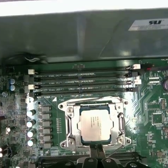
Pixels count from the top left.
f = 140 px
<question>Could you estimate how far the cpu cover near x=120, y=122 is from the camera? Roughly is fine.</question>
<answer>about 20 cm</answer>
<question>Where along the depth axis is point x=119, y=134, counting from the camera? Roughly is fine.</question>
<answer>about 20 cm</answer>
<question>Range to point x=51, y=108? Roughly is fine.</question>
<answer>about 20 cm</answer>
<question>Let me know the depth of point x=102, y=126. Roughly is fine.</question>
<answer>about 19 cm</answer>
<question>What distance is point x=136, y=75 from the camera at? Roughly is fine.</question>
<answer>about 19 cm</answer>
